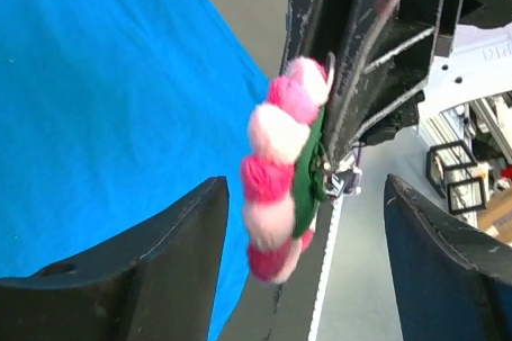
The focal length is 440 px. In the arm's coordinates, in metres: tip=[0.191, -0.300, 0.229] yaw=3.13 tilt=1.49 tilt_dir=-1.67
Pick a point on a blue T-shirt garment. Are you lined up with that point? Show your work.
Blue T-shirt garment: pixel (98, 91)
Going straight down, the gripper lands at: (303, 185)
Gap right in the image ≈ -0.006 m
Gap up in the image ≈ 0.145 m
Image right, in the arm's axes = (cos(yaw), sin(yaw)) = (cos(3.13), sin(3.13)) = (-1.000, 0.012)
Image up, in the arm's axes = (-sin(yaw), cos(yaw)) = (-0.012, -1.000)
Move = gap right · image right + gap up · image up = -0.006 · (-1.000, 0.012) + 0.145 · (-0.012, -1.000) = (0.004, -0.145) m
New position = tip + move = (0.191, -0.300) + (0.004, -0.145) = (0.195, -0.445) m
Length of the move = √(0.004² + (-0.145)²) = 0.145 m
Lined up (within 0.02 m)? 0.145 ≥ 0.02, so no
